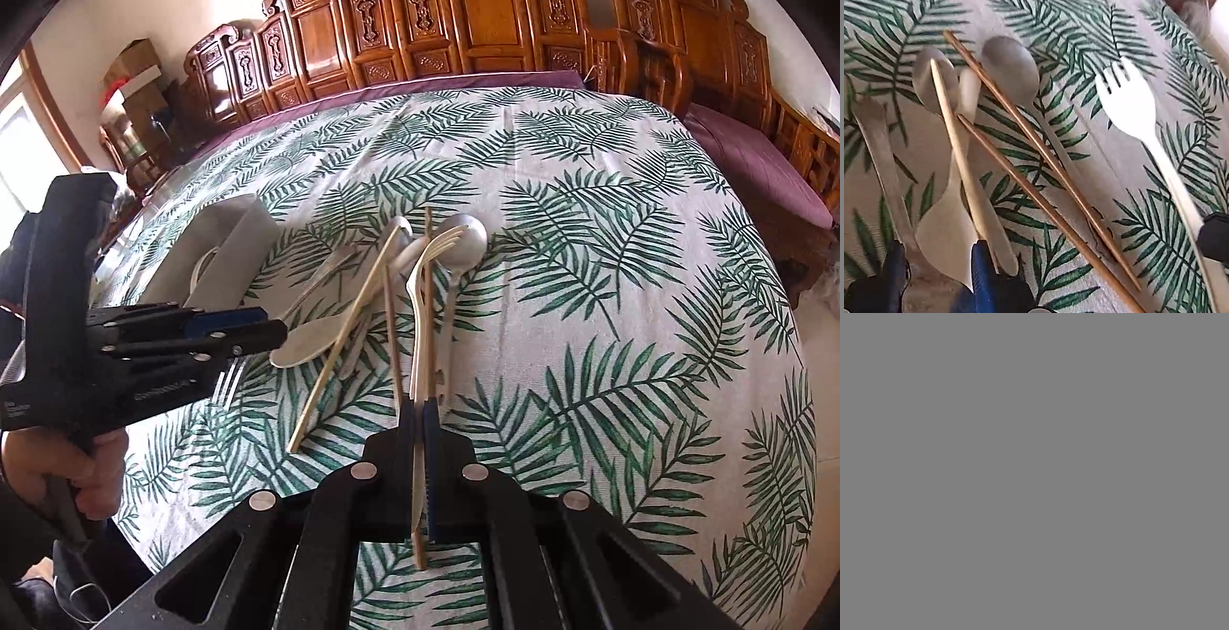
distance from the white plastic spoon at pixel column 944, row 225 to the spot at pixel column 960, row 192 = 21 mm.
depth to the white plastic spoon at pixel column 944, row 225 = 162 mm.
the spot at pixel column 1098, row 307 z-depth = 180 mm.
